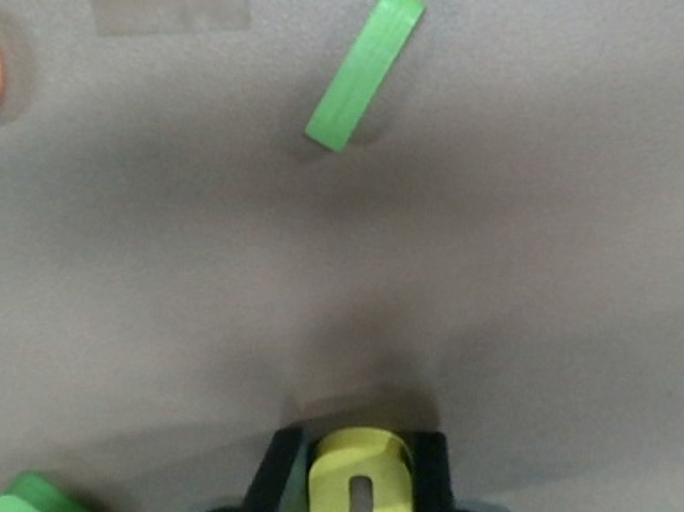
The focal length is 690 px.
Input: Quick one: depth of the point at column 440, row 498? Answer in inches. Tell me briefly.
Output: The point at column 440, row 498 is at a depth of 5.1 inches.
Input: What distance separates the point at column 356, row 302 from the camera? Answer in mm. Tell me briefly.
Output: Along the camera's viewing axis, the point at column 356, row 302 is 149 millimeters out.
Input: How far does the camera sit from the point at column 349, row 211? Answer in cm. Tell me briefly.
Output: The point at column 349, row 211 has a depth from the camera of 14.3 centimeters.
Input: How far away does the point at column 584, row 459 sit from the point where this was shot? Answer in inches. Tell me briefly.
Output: Along the camera's viewing axis, the point at column 584, row 459 is 6.2 inches out.
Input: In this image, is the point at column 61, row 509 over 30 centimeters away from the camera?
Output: No
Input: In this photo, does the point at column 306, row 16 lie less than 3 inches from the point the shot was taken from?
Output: No
